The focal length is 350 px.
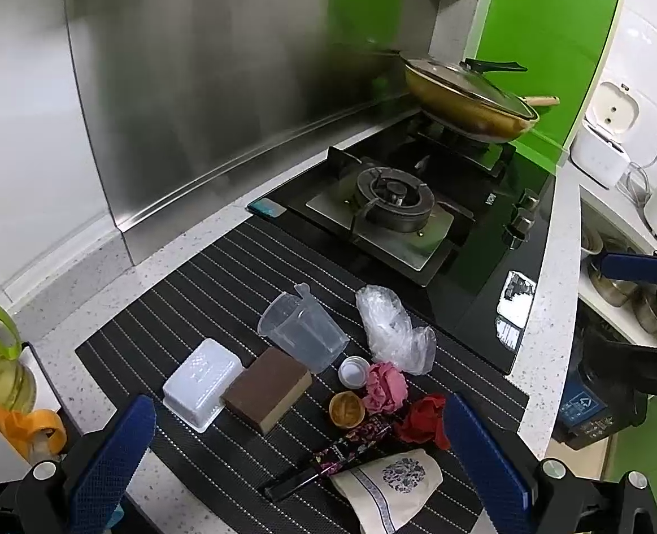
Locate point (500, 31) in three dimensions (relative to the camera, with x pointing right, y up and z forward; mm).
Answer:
(503, 679, 732)

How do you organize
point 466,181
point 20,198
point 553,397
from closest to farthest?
point 20,198 < point 553,397 < point 466,181

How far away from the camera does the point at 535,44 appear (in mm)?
694

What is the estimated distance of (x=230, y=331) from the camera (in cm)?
35.0

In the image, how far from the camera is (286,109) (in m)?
0.499

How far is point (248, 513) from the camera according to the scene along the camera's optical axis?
22.8 cm

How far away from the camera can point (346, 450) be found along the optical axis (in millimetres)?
262

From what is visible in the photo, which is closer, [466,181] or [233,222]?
[233,222]

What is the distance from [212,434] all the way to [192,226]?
0.287 meters

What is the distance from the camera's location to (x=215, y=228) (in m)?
0.455

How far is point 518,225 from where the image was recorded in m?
0.534

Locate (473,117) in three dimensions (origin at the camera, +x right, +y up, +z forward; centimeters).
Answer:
(28.0, 28.9, 57.9)

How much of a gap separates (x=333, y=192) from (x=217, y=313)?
0.261 metres

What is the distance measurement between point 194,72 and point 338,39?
28.9 cm

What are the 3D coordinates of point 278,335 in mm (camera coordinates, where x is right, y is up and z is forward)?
(-46, -64, 315)

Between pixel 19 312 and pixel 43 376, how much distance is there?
2.95 inches

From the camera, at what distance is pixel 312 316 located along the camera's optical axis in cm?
31.2

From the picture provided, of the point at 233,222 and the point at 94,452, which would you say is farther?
the point at 233,222

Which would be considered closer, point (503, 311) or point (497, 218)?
point (503, 311)

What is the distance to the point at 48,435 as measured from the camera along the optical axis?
0.654 ft

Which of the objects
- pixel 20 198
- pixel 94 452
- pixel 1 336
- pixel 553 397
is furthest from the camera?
pixel 553 397

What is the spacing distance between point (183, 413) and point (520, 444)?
0.277 metres

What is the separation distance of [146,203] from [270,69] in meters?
0.248
